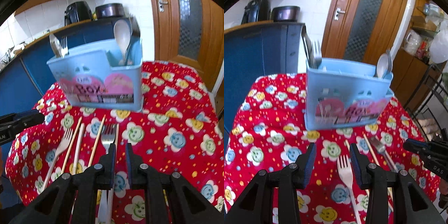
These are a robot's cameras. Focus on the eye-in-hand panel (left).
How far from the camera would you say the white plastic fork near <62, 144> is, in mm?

194 millimeters

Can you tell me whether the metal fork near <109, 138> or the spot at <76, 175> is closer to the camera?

the spot at <76, 175>

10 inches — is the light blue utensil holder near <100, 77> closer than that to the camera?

yes

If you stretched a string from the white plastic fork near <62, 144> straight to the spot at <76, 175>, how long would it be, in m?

0.148 meters

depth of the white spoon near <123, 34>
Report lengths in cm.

14.7 centimeters

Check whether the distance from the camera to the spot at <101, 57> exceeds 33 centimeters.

no

